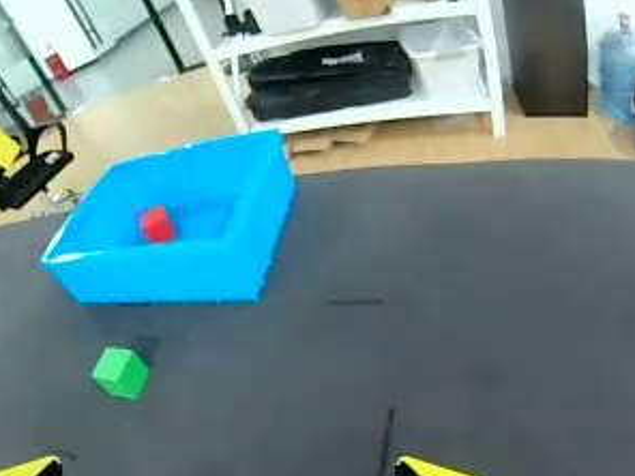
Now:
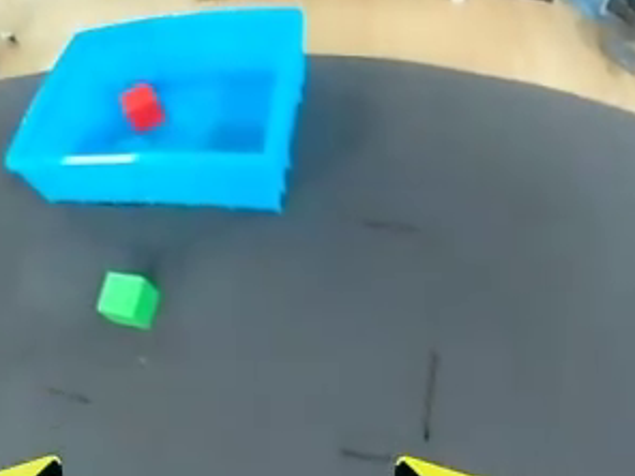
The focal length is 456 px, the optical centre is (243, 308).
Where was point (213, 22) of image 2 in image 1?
[220, 147]
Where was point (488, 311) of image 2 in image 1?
[456, 364]
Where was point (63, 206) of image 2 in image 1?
[87, 307]
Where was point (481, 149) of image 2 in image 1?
[453, 221]
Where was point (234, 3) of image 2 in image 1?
[295, 164]
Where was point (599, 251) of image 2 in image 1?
[584, 288]
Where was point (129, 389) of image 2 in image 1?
[111, 450]
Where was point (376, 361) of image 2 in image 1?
[334, 419]
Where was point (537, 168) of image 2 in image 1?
[510, 227]
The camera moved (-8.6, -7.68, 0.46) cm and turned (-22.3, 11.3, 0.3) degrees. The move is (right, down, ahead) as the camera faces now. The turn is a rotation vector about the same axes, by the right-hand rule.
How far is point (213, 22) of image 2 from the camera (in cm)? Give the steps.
In image 1: (220, 147)
Lens distortion: too large to triangulate
Estimated depth: about 33.4 cm
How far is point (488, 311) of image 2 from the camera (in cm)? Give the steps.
In image 1: (456, 364)
Lens distortion: too large to triangulate
Estimated depth: about 28.0 cm
